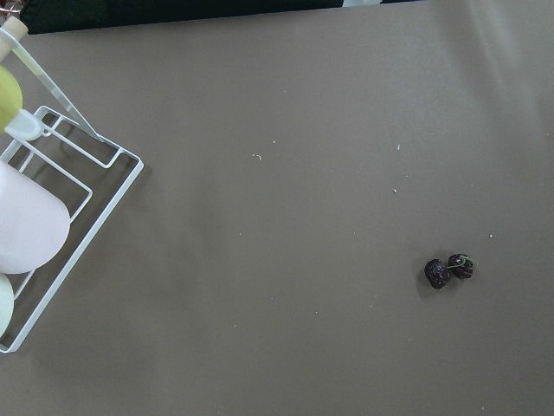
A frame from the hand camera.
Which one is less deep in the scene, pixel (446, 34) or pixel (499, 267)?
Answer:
Pixel (499, 267), it seems.
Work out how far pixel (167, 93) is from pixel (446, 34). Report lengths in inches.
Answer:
About 14.4 in apart.
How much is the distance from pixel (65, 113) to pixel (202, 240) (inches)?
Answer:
~8.5 in
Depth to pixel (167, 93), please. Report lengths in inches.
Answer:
18.7 in from the camera.
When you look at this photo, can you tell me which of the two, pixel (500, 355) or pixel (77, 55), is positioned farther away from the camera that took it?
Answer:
Pixel (77, 55) is more distant.
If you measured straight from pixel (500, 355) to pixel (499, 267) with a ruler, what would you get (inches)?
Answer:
Approximately 3.7 in.
